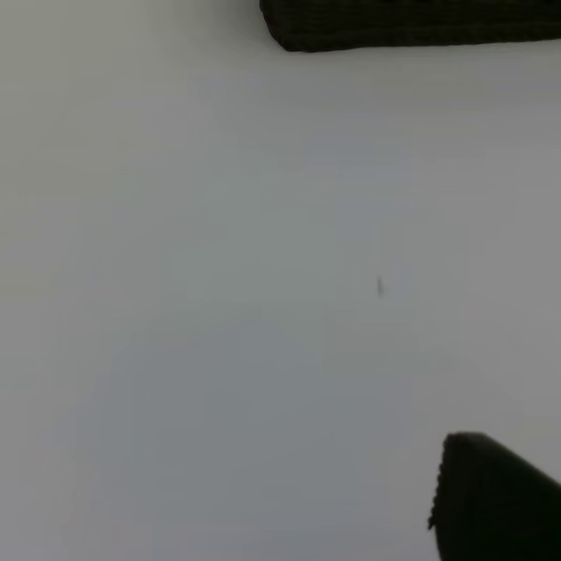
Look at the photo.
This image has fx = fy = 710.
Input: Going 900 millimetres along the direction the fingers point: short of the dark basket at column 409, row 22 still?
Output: no
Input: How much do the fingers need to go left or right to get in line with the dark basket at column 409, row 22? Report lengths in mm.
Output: right 136
